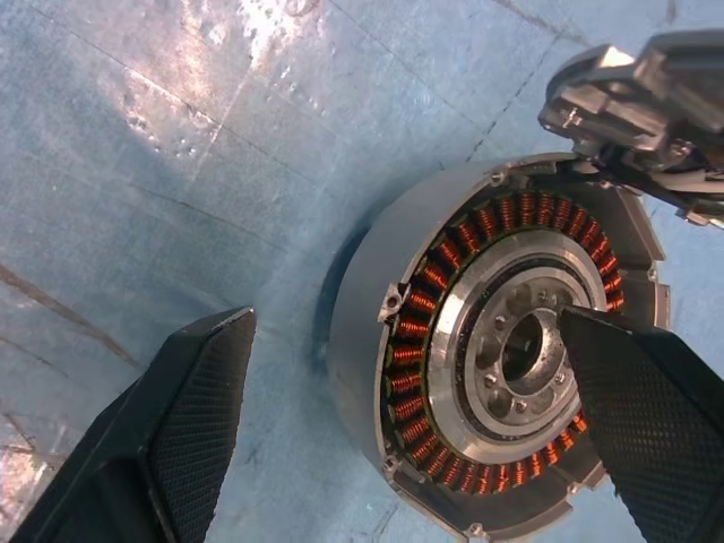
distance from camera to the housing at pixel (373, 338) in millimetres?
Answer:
Approximately 91 millimeters.
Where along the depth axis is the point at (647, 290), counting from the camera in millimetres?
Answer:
Approximately 121 millimeters.
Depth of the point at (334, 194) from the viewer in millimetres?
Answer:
Approximately 114 millimeters.
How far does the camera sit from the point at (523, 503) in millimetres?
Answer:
Approximately 119 millimeters.
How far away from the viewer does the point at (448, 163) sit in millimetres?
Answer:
Approximately 131 millimeters.
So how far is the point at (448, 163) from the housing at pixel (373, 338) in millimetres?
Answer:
Approximately 65 millimeters.
